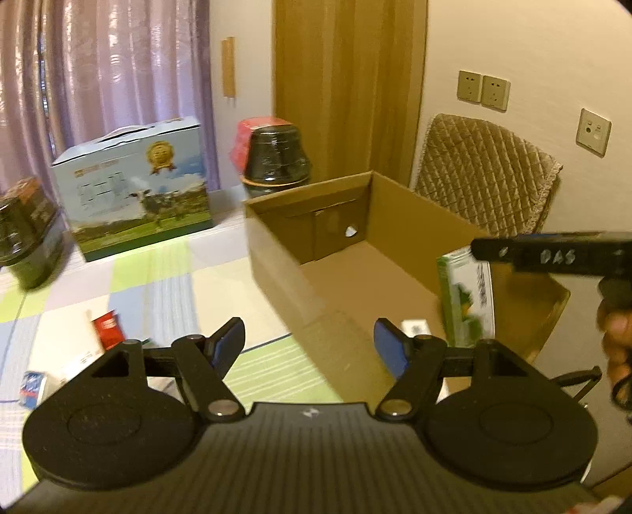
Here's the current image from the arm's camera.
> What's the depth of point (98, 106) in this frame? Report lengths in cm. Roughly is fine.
roughly 97 centimeters
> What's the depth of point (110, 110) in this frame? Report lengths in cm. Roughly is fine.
roughly 101 centimeters
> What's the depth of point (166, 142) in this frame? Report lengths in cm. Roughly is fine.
roughly 41 centimeters
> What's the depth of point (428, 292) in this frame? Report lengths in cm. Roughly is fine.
roughly 41 centimeters
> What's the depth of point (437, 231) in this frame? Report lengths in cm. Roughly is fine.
roughly 36 centimeters
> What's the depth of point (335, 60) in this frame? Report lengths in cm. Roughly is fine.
roughly 63 centimeters
